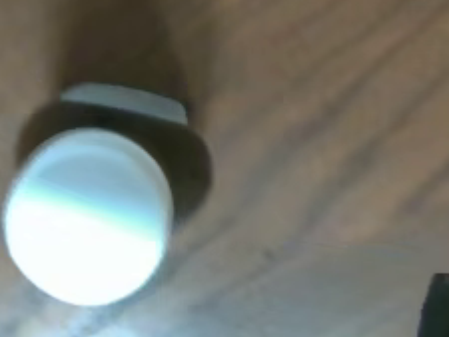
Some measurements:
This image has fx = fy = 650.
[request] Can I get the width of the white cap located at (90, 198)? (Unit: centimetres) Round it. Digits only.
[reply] 3
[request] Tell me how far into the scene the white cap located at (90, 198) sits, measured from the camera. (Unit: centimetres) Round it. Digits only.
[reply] 12
